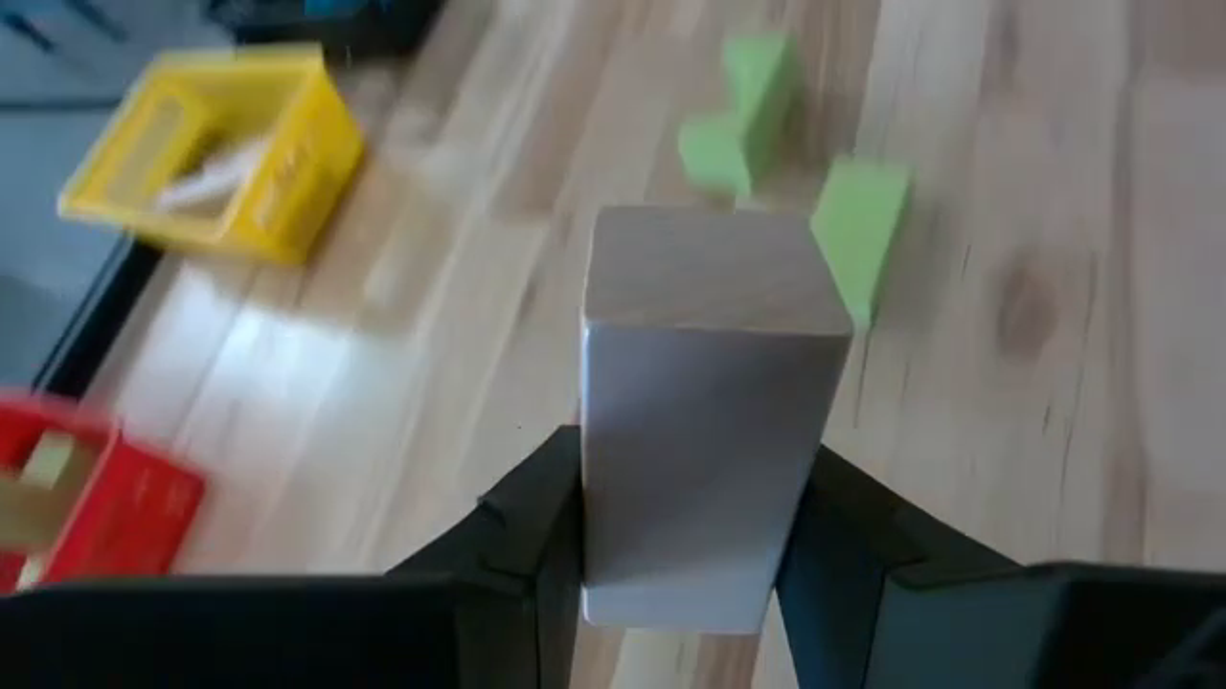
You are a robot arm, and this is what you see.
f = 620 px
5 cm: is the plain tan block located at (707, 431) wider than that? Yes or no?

No.

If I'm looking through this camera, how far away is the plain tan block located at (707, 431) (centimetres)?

Around 7.5 cm.

